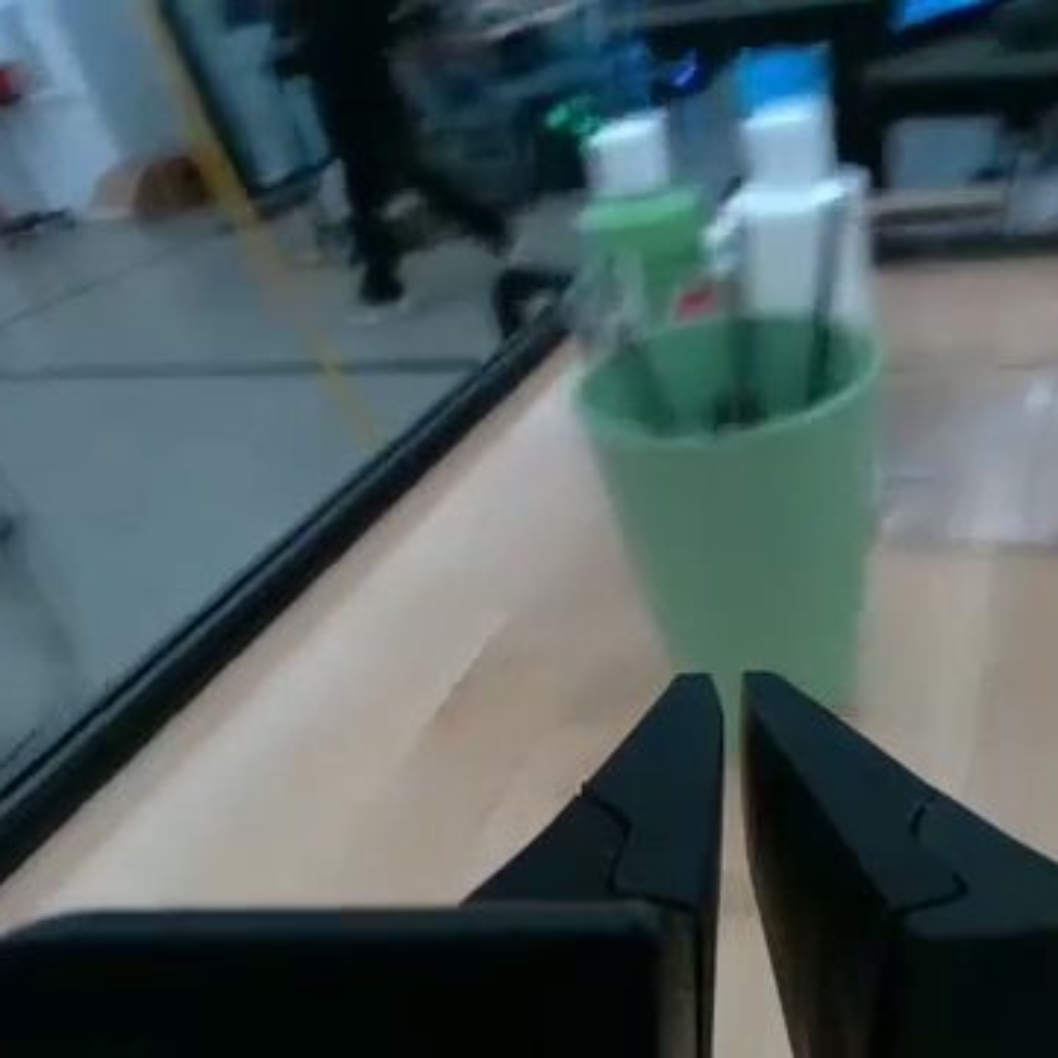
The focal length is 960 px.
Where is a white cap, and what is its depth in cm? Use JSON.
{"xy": [627, 151], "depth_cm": 36.3}
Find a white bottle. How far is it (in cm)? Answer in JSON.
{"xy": [794, 195], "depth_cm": 34.0}
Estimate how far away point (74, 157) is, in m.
5.477
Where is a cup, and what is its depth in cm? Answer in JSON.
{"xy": [745, 512], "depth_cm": 25.1}
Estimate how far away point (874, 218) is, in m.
0.714
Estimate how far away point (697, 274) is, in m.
0.364
